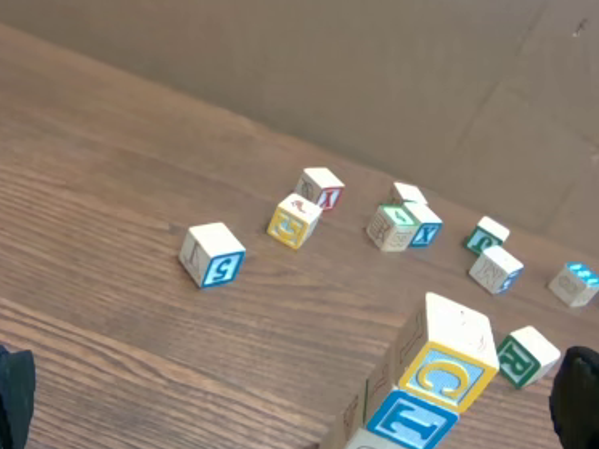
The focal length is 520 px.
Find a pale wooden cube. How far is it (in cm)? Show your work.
Position in the image: (320, 188)
Opposite edges: (302, 173), (338, 198)
Span in the image = √((338 - 302)² + (198 - 173)²) = 44 px
Actual span ≈ 4.1 cm
Distance = focal length · actual span / span in the image = 520 · 4.1 / 44 = 48.5 cm
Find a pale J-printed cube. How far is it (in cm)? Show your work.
Position in the image: (212, 254)
Opposite edges: (188, 229), (233, 280)
Span in the image = √((233 - 188)² + (280 - 229)²) = 68 px
Actual span ≈ 4.7 cm
Distance = focal length · actual span / span in the image = 520 · 4.7 / 68 = 35.9 cm
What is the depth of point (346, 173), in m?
0.589
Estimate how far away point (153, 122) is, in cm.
53.1
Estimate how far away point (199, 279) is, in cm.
34.9
